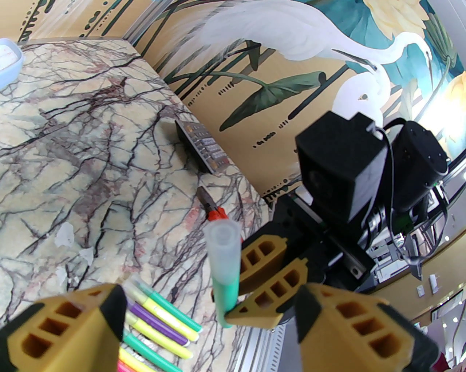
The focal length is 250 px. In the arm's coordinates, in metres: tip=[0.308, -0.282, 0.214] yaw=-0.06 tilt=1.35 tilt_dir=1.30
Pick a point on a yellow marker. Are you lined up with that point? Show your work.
Yellow marker: at (131, 290)
Where the gripper would land if lowered vertically: (74, 322)
Gap right in the picture: about 0.062 m
Gap up in the picture: about 0.063 m
Picture right, in the arm's axes = (cos(yaw), sin(yaw)) = (cos(-0.06), sin(-0.06)) = (0.998, -0.060)
Picture up, in the arm's axes = (-sin(yaw), cos(yaw)) = (0.060, 0.998)
Move = gap right * picture right + gap up * picture up = 0.062 * (0.998, -0.060) + 0.063 * (0.060, 0.998) = (0.066, 0.059) m
Target = tip + move = (0.308, -0.282) + (0.066, 0.059) = (0.374, -0.223) m
Length of the move = sqrt(0.066^2 + 0.059^2) = 0.089 m
Lined up (within 0.02 m)? 0.089 >= 0.02, so no
